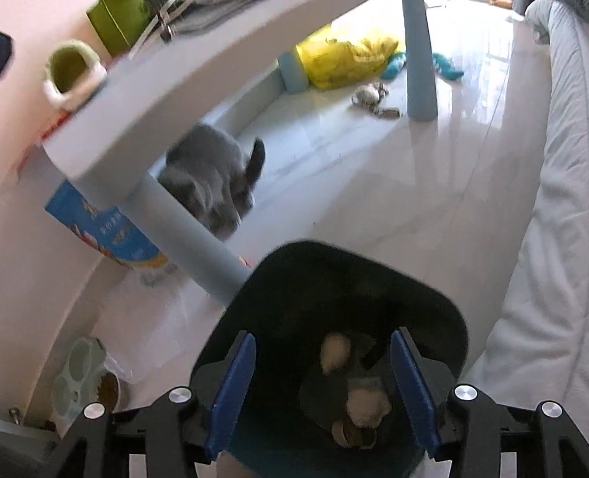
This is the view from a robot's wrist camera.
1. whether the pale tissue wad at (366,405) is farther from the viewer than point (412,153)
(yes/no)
no
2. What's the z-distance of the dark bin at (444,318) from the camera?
Maybe 237 millimeters.
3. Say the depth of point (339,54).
About 842 millimeters.
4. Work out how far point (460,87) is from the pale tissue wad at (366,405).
911 millimeters or so.
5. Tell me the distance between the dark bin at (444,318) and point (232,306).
~200 millimeters
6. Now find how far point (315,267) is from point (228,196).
Best guess: 414 millimeters.
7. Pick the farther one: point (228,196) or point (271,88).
Point (271,88) is more distant.
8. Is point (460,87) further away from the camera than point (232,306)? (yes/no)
yes
